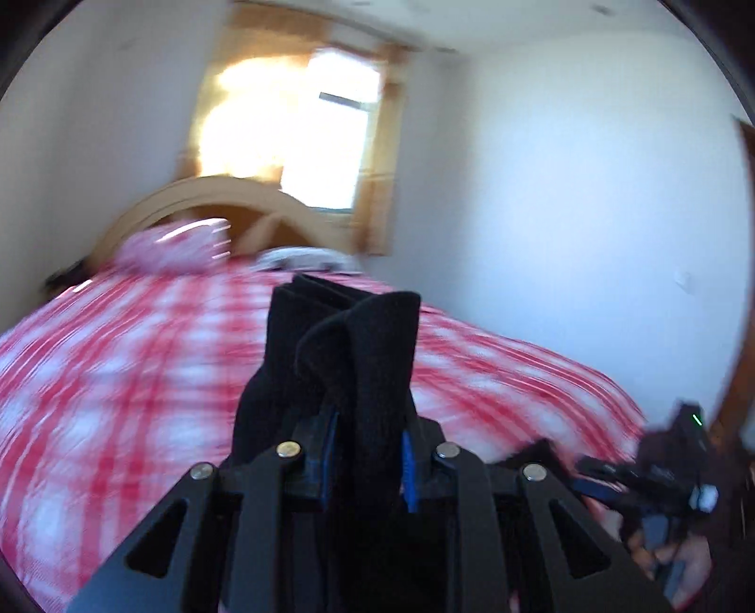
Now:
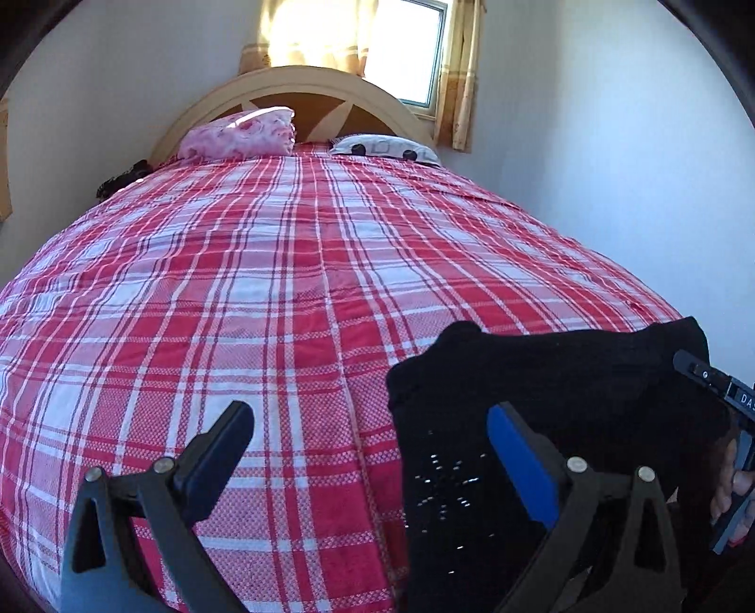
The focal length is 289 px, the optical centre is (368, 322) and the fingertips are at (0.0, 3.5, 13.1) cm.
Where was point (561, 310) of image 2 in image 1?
[457, 427]
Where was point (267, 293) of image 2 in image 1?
[201, 439]
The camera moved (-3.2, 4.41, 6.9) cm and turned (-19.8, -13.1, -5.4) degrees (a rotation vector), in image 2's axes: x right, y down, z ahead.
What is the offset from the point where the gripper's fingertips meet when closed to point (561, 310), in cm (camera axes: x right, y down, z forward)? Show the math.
In image 1: (457, 427)
Lens distortion: too large to triangulate
Estimated depth ≈ 27.3 cm
Right of the camera ≈ 21.8 cm
Down from the camera ≈ -1.4 cm
From the fingertips = (right, down, depth) − fingertips = (21.8, -1.4, 27.3) − (0.0, 3.5, 13.1) = (21.8, -4.9, 14.2) cm
Would the fingertips close on that exact spot? no
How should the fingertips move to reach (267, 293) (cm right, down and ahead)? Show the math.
In image 1: (201, 439)
Lens distortion: too large to triangulate
Estimated depth ≈ 28.4 cm
Right of the camera ≈ -10.4 cm
Down from the camera ≈ -3.0 cm
From the fingertips = (right, down, depth) − fingertips = (-10.4, -3.0, 28.4) − (0.0, 3.5, 13.1) = (-10.4, -6.5, 15.3) cm
Would the fingertips close on that exact spot? no
